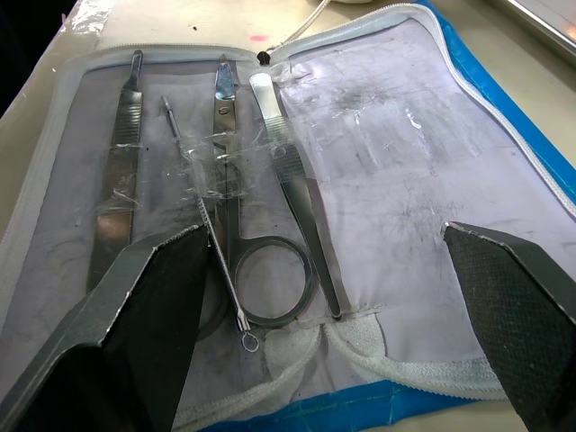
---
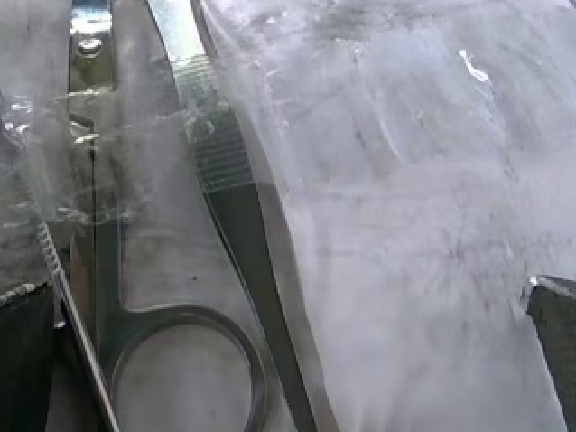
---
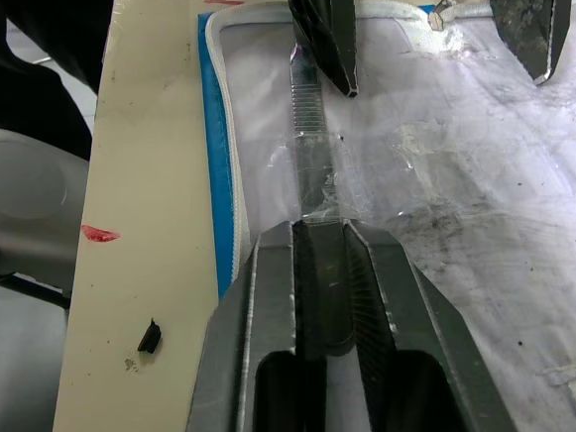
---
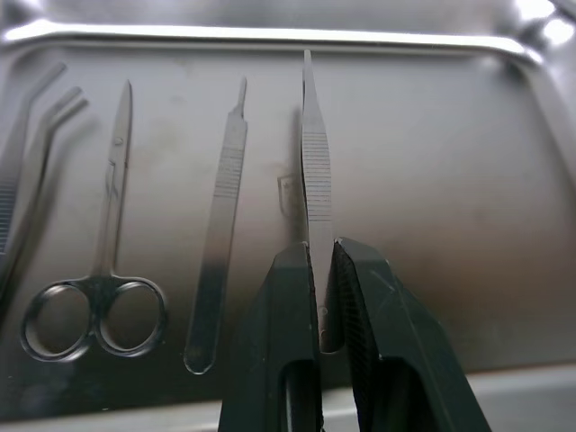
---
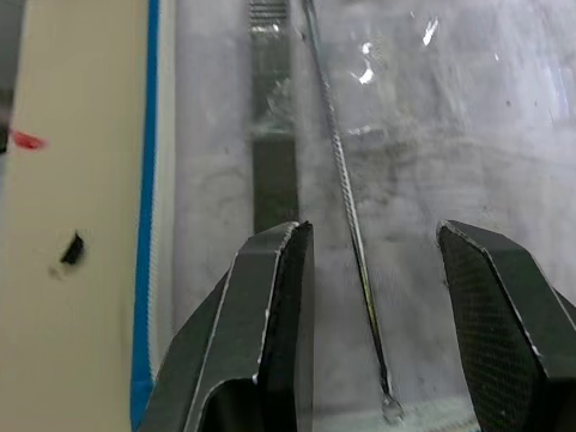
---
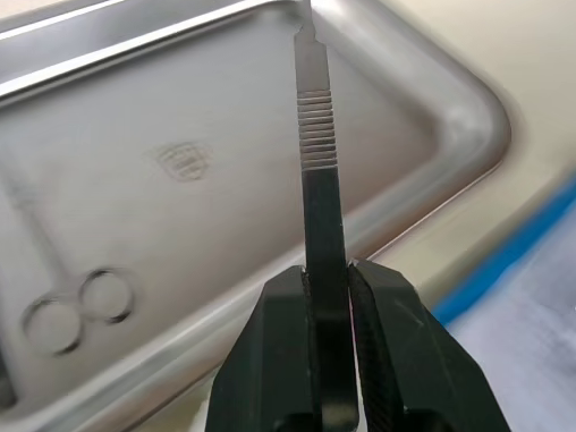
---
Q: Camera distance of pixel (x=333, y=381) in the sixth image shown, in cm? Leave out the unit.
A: 8.6
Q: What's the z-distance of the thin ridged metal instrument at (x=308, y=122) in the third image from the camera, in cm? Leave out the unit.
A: 12.4
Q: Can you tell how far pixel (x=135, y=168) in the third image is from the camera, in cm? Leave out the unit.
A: 11.9
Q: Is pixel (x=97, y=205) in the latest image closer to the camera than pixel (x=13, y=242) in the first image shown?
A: no
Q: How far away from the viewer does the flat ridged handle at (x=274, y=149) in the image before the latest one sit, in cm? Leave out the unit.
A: 11.6
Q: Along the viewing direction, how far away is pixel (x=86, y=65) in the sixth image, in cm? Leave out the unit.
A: 25.5
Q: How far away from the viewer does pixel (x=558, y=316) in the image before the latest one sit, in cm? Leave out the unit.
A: 6.1
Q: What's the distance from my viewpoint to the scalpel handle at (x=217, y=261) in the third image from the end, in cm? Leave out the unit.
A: 10.8
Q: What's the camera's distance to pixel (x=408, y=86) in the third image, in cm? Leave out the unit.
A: 13.8
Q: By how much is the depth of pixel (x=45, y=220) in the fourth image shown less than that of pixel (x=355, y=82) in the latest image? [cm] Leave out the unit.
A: 16.5
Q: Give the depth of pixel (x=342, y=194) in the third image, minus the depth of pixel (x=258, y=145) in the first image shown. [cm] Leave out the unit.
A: -2.3
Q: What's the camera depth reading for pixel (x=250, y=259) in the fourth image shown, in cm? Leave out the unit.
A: 10.9
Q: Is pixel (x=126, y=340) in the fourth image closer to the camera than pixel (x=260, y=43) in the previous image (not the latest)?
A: yes
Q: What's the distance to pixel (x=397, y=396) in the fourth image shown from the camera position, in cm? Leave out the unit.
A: 6.1
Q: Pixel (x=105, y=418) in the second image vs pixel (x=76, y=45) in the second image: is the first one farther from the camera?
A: no
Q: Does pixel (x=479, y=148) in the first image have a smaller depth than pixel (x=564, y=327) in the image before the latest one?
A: no
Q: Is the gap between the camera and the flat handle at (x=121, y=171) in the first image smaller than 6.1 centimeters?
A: no
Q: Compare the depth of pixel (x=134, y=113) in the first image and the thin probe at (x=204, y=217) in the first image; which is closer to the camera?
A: thin probe at (x=204, y=217) in the first image
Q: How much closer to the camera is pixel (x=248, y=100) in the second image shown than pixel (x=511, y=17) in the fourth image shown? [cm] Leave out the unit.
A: 2.2
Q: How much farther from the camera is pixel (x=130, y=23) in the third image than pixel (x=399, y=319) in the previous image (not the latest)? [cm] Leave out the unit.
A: 4.8
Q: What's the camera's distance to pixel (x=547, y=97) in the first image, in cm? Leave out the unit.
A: 14.6
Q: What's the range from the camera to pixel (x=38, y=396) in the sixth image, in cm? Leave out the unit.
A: 15.8
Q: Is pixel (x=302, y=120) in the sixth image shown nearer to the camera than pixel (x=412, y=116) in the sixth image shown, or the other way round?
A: pixel (x=302, y=120) in the sixth image shown
